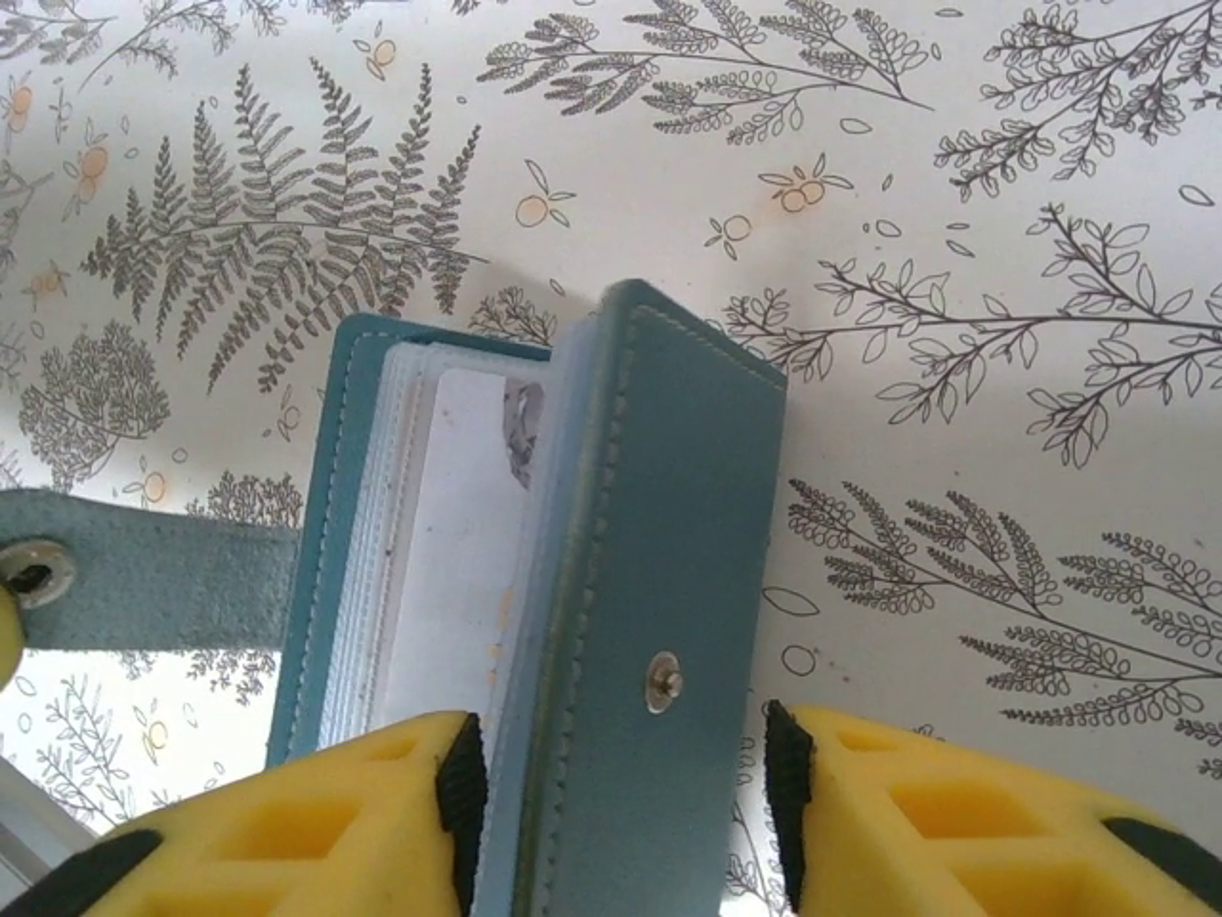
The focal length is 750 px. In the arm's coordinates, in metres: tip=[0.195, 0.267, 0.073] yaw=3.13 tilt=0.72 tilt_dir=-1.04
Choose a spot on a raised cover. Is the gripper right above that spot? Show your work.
Raised cover: at (659, 574)
Going straight down, the gripper lands at: (642, 734)
Offset right in the picture: about 0.002 m
Offset up in the picture: about 0.021 m
Picture right, in the arm's axes = (cos(yaw), sin(yaw)) = (cos(3.13), sin(3.13)) = (-1.000, 0.012)
Picture up, in the arm's axes = (-sin(yaw), cos(yaw)) = (-0.012, -1.000)
Move = offset right * picture right + offset up * picture up = 0.002 * (-1.000, 0.012) + 0.021 * (-0.012, -1.000) = (-0.002, -0.021) m
New position = tip + move = (0.195, 0.267) + (-0.002, -0.021) = (0.193, 0.246) m
Length of the move = sqrt((-0.002)^2 + (-0.021)^2) = 0.021 m
Lined up (within 0.02 m)? 0.021 >= 0.02, so no
